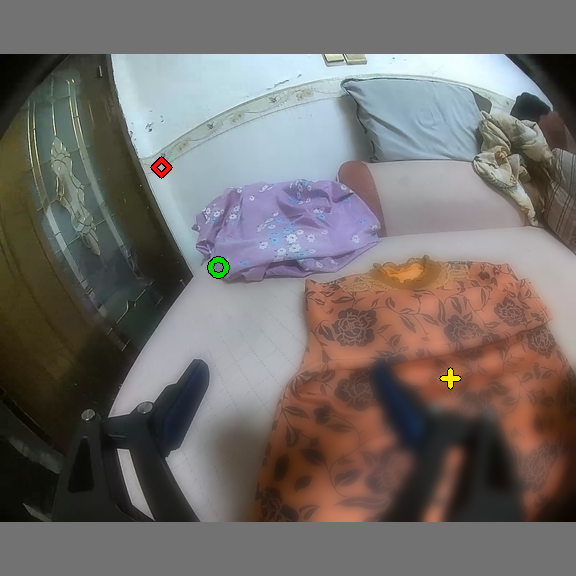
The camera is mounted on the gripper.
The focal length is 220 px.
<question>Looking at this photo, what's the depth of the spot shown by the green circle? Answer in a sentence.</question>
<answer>I'd say 57 centimeters.</answer>
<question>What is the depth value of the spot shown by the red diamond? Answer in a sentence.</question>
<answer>That's 83 centimeters.</answer>
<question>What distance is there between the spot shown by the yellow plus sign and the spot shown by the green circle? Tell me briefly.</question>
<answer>About 57 centimeters.</answer>
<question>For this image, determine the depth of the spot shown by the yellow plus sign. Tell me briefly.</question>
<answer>Approximately 21 centimeters.</answer>
